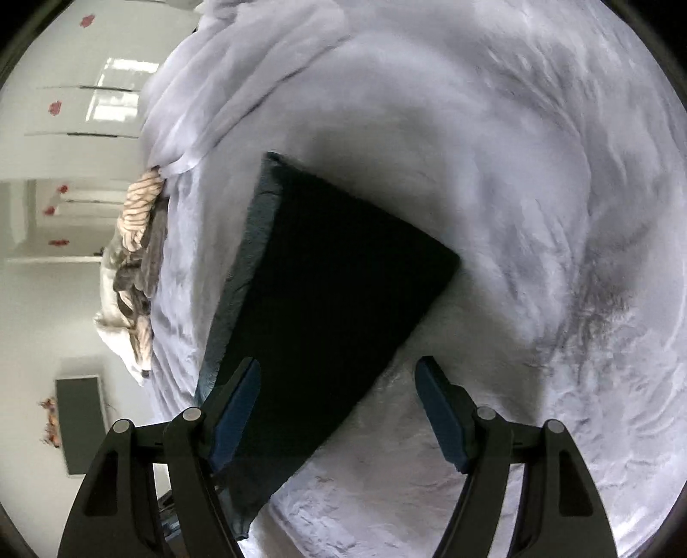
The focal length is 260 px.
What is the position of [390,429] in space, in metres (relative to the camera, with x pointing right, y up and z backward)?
(0.025, -0.064, -0.110)

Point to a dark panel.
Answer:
[82, 421]

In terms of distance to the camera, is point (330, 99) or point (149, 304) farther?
point (149, 304)

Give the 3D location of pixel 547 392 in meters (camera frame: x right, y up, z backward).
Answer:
(0.074, -0.035, -0.066)

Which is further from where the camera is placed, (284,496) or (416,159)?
(284,496)

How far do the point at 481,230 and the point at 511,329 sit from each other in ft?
0.123

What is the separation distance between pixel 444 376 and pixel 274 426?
13.4 centimetres

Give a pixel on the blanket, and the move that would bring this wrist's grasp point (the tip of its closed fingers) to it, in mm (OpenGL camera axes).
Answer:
[494, 180], offset (57, 78, 50)

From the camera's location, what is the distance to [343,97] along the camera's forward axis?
12.9 centimetres

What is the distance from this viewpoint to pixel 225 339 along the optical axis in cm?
21.2

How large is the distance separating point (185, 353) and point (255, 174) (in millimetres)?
295

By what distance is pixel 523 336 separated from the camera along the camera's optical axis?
74 millimetres

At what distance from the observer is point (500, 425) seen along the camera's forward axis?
2.38 inches

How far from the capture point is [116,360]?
50.61 inches

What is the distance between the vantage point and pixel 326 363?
135 mm

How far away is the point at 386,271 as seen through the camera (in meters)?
0.112

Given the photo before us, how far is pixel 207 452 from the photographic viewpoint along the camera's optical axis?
0.058 meters

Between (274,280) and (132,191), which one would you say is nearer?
(274,280)

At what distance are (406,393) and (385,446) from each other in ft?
0.107
